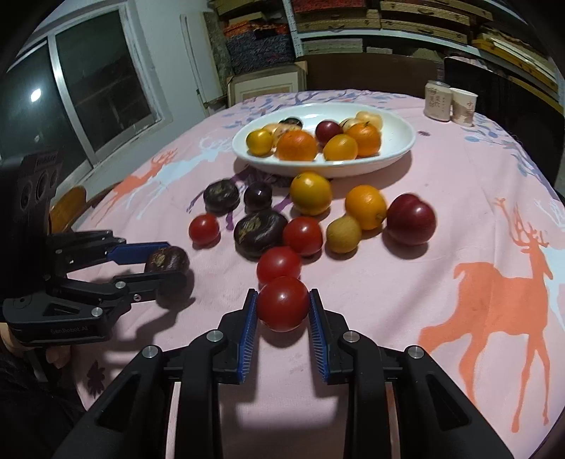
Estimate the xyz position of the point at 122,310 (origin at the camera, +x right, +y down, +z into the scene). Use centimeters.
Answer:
(-9.6, 4.1, 9.8)

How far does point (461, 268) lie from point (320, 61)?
1464mm

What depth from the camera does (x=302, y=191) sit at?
180 mm

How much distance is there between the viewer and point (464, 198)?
6.76 inches

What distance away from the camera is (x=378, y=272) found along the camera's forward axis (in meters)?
0.146

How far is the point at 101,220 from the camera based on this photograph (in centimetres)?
28.4

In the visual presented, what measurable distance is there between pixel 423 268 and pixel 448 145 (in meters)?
0.272

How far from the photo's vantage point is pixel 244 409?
0.320 feet

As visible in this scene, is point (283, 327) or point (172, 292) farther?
point (172, 292)

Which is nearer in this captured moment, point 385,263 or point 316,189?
point 385,263

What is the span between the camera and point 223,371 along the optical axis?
0.063 meters

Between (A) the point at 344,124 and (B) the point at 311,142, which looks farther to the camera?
(A) the point at 344,124

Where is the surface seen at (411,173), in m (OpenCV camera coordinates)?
(0.152, -0.080, 0.218)

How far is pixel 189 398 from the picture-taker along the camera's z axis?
4.7 cm

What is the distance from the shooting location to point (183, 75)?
1067 millimetres

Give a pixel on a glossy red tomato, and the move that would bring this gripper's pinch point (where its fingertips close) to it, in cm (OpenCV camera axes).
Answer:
(283, 304), offset (-0.2, -0.5, -2.4)

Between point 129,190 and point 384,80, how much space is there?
4.506 feet

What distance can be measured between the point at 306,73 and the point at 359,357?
1.533 metres
